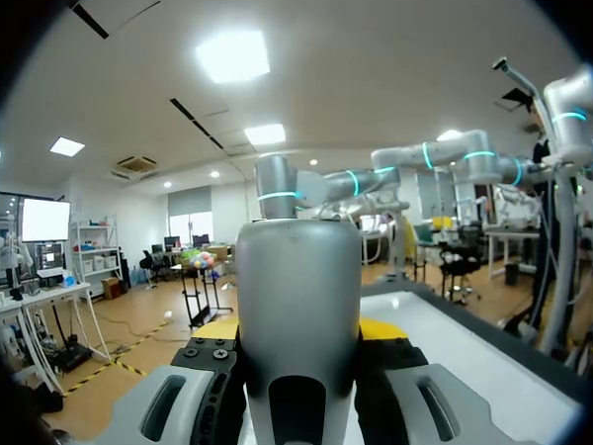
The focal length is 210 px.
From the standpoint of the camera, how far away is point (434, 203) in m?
4.272

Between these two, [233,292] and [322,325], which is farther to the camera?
[233,292]

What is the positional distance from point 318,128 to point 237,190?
8.709 feet

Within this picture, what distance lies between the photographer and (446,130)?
2.955 m

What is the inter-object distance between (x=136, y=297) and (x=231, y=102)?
377.3 centimetres

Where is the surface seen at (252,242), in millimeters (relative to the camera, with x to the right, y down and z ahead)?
(-16, 7, 74)

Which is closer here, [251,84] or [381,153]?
[381,153]

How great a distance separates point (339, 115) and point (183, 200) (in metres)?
4.399

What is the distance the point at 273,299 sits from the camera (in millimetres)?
69

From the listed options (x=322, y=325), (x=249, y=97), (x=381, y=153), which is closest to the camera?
(x=322, y=325)

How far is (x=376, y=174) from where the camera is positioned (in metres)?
0.751

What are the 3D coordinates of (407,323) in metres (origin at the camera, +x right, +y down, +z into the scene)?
(0.282, 0.257, 0.434)

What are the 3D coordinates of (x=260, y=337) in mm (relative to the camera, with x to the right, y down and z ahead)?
(-14, 43, 69)

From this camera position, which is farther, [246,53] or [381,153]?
[246,53]

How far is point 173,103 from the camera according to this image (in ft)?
6.081

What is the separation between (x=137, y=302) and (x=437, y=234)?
20.014ft

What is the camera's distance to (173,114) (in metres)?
2.078

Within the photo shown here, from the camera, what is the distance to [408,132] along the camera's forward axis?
128.41 inches

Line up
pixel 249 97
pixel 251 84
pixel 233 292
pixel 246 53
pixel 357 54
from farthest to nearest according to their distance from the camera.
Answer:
pixel 233 292 → pixel 249 97 → pixel 251 84 → pixel 357 54 → pixel 246 53

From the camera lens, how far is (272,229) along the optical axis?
0.073 m

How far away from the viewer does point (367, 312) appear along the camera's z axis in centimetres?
55.1

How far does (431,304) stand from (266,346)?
64.6 cm

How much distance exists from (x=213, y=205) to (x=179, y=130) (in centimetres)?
266.9
